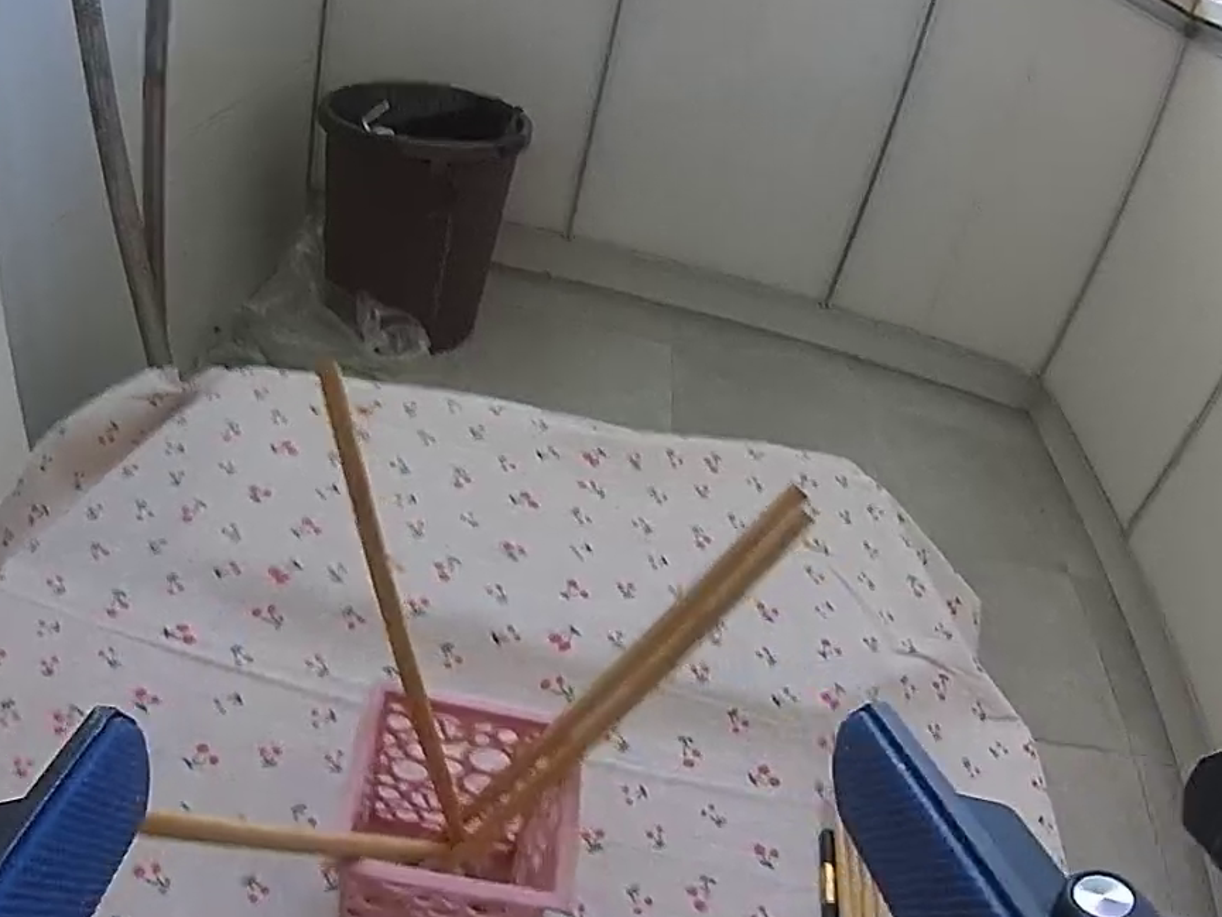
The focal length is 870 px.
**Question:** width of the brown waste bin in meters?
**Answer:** 0.21

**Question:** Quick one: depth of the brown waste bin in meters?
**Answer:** 0.90

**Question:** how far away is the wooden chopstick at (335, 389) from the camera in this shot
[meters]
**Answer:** 0.27

